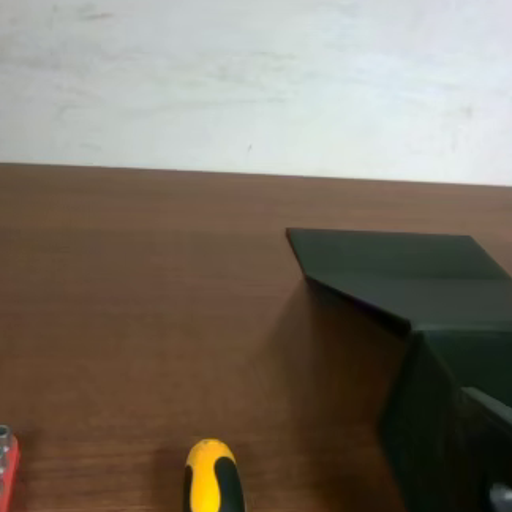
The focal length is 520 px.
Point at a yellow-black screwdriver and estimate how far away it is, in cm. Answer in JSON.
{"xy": [214, 493], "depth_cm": 23.4}
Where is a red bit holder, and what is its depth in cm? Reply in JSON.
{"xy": [0, 459], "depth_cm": 25.4}
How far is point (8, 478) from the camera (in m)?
0.25
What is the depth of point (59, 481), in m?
0.27
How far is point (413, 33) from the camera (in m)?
0.58
